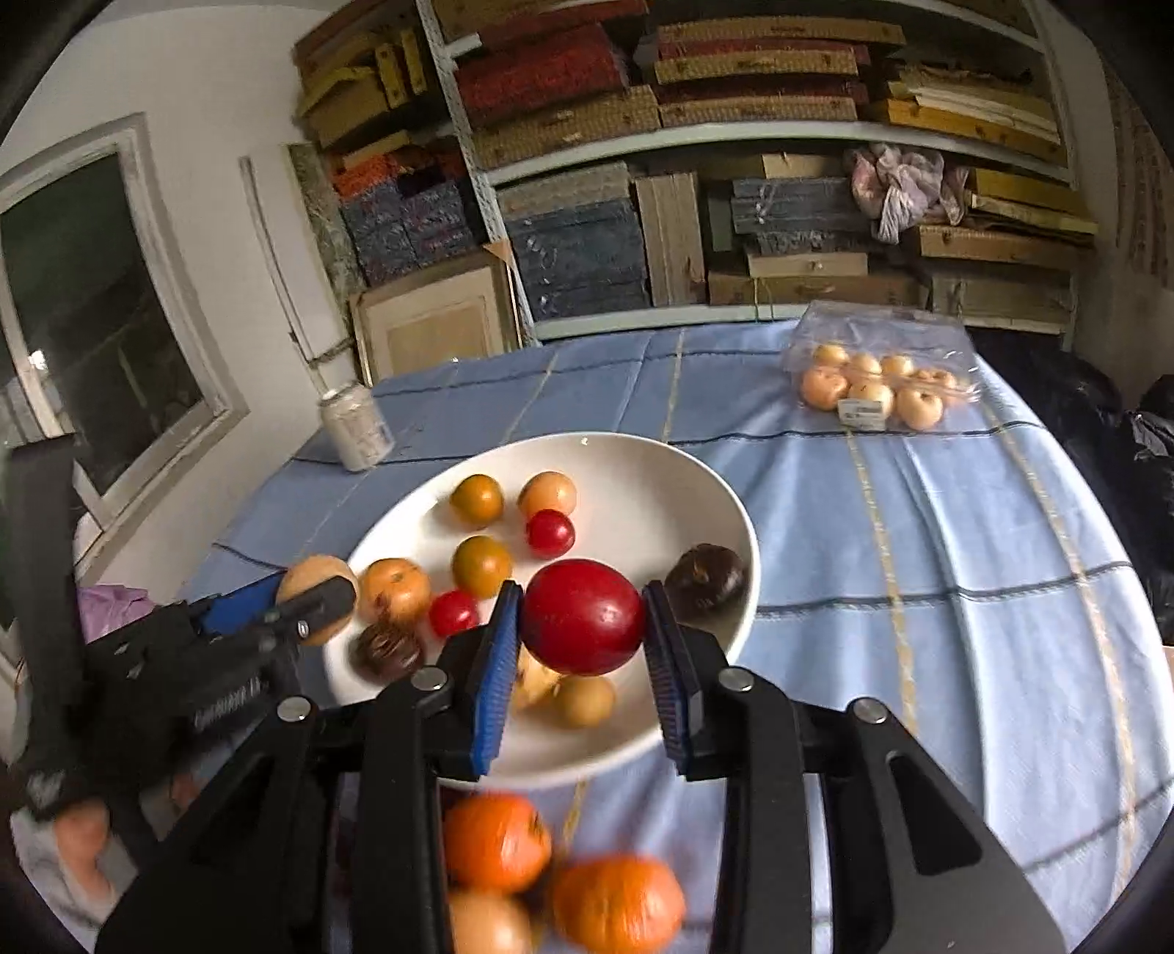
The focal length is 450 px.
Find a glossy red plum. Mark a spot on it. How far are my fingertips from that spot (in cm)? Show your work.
Where the fingertips would meet: pixel (584, 607), depth ≈ 12.9 cm
Glossy red plum: pixel (582, 617), depth ≈ 10.3 cm
Ahead = object depth − fingertip depth = 10.3 − 12.9 = -2.6 cm
Right of the fingertips ≈ 0.0 cm
Down from the fingertips ≈ -0.5 cm
Straight-line distance = √(ahead² + right² + down²) = √((-2.6)² + 0.0² + (-0.5)²) = 2.6 cm
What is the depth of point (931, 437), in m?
0.283
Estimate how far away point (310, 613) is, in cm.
15.0
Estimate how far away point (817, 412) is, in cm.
34.7
